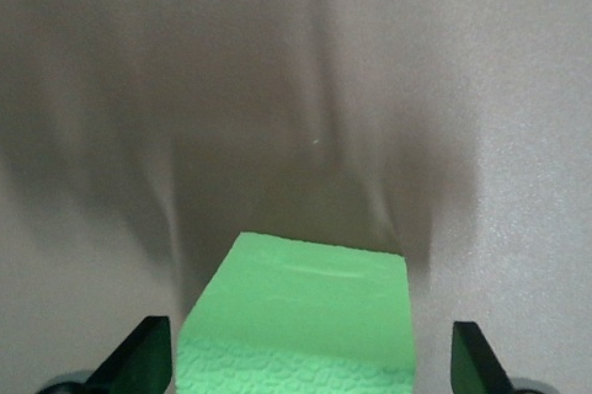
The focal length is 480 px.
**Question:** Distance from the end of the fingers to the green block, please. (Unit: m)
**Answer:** about 0.053 m

